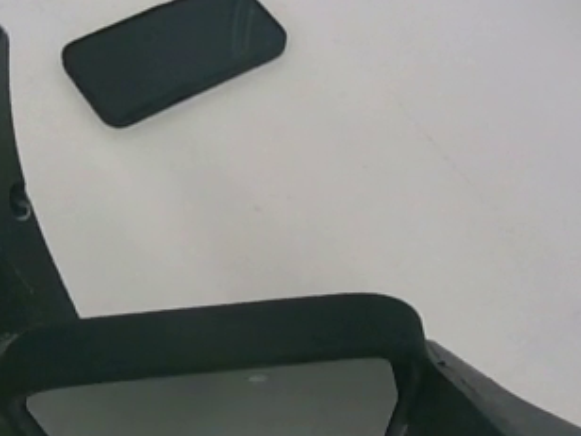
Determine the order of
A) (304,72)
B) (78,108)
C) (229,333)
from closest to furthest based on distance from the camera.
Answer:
(229,333) < (78,108) < (304,72)

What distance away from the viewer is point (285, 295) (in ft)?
1.444

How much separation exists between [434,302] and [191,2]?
273mm

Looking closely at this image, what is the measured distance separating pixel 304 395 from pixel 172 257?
320 millimetres

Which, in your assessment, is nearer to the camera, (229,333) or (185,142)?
(229,333)

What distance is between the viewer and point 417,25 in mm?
583

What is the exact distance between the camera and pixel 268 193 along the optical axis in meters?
0.476

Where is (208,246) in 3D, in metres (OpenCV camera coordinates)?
(-0.051, 0.018, 0.447)

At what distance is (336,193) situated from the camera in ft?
1.596

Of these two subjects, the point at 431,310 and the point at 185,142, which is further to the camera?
the point at 185,142

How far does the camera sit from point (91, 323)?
0.117m

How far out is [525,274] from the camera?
1.582ft

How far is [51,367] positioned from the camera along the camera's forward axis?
11.4 centimetres

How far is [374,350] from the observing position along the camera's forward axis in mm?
119

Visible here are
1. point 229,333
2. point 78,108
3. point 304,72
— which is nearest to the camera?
point 229,333

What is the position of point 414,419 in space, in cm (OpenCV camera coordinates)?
(2.3, 3.8, 13.6)

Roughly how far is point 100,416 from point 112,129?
375 millimetres

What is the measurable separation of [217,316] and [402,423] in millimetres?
51

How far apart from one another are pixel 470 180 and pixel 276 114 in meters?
0.139

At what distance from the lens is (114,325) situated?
0.117 metres

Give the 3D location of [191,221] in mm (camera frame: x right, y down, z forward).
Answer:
(-62, 3, 454)

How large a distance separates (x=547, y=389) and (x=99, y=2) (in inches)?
15.70
